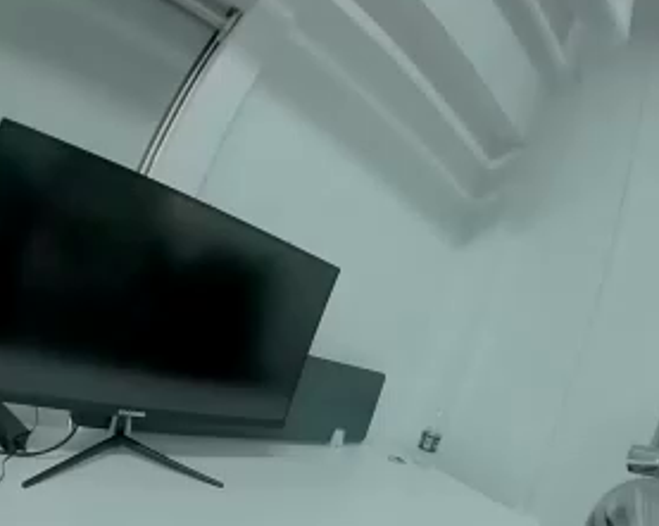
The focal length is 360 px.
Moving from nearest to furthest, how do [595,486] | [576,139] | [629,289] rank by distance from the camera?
[595,486], [629,289], [576,139]

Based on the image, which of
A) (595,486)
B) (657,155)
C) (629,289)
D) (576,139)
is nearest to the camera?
(595,486)

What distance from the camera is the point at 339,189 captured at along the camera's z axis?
1009mm

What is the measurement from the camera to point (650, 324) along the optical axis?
29.91 inches

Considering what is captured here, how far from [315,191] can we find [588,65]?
4.370 ft

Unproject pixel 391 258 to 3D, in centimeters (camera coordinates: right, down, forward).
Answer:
(18.6, -1.8, 111.7)

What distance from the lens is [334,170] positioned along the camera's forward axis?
1.00 metres

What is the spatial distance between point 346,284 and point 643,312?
884 mm

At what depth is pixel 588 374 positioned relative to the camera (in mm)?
837

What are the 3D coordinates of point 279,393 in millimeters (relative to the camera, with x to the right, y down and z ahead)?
(-110, 257, 712)

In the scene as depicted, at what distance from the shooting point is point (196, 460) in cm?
64.9

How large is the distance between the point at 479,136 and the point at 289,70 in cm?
77.9

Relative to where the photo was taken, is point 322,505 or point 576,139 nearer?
point 322,505

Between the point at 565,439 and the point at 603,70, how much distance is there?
1.50m

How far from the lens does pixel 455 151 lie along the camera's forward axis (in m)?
1.26

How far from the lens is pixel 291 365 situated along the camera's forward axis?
0.72 m

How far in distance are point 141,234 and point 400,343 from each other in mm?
843

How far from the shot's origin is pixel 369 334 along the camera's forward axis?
107.9 centimetres

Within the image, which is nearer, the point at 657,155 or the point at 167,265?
the point at 167,265

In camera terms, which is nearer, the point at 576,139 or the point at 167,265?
the point at 167,265

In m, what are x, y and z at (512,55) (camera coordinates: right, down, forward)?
(0.606, -0.809, 1.218)

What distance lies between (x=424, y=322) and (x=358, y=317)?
29.6 cm

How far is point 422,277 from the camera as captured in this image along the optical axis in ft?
3.92
